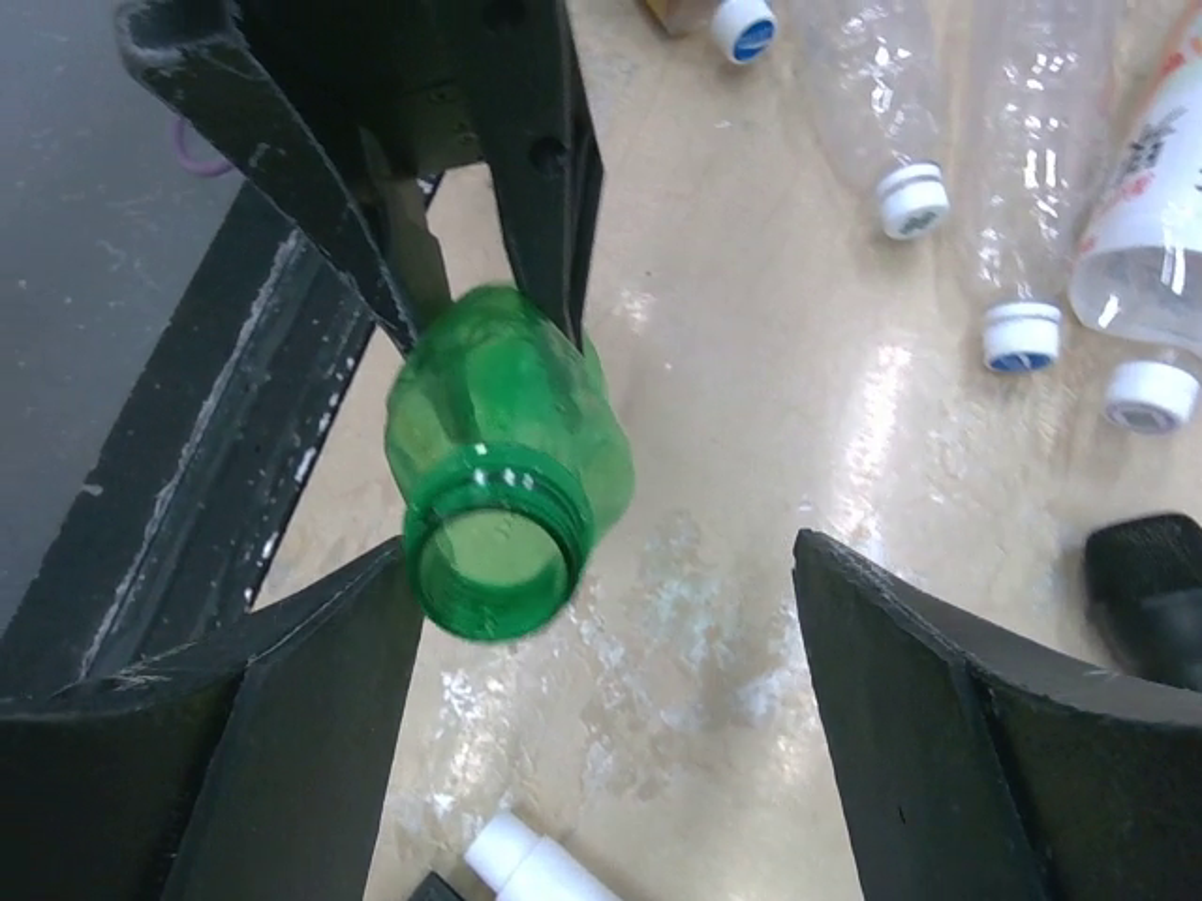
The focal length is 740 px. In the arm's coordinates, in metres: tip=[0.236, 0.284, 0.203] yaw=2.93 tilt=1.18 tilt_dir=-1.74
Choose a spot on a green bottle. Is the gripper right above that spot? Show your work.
Green bottle: at (508, 449)
Going straight down, the gripper lands at: (608, 550)
Gap right in the image: about -0.013 m
Gap up in the image: about 0.011 m
Image right, in the arm's axes = (cos(yaw), sin(yaw)) = (cos(2.93), sin(2.93)) = (-0.978, 0.210)
Image up, in the arm's axes = (-sin(yaw), cos(yaw)) = (-0.210, -0.978)
Move = gap right * image right + gap up * image up = -0.013 * (-0.978, 0.210) + 0.011 * (-0.210, -0.978) = (0.010, -0.013) m
Goal = tip + move = (0.236, 0.284) + (0.010, -0.013) = (0.246, 0.271) m
Distance to move = sqrt(0.010^2 + (-0.013)^2) = 0.016 m
Lined up (within 0.02 m)? 0.016 < 0.02, so yes
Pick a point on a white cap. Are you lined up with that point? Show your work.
White cap: at (1150, 395)
Going straight down, the gripper lands at: (608, 550)
Gap right in the image: about 0.195 m
Gap up in the image: about 0.081 m
Image right, in the arm's axes = (cos(yaw), sin(yaw)) = (cos(2.93), sin(2.93)) = (-0.978, 0.210)
Image up, in the arm's axes = (-sin(yaw), cos(yaw)) = (-0.210, -0.978)
Move = gap right * image right + gap up * image up = 0.195 * (-0.978, 0.210) + 0.081 * (-0.210, -0.978) = (-0.208, -0.038) m
Goal = tip + move = (0.236, 0.284) + (-0.208, -0.038) = (0.028, 0.246) m
Distance to move = sqrt((-0.208)^2 + (-0.038)^2) = 0.211 m
Lined up (within 0.02 m)? 0.211 >= 0.02, so no
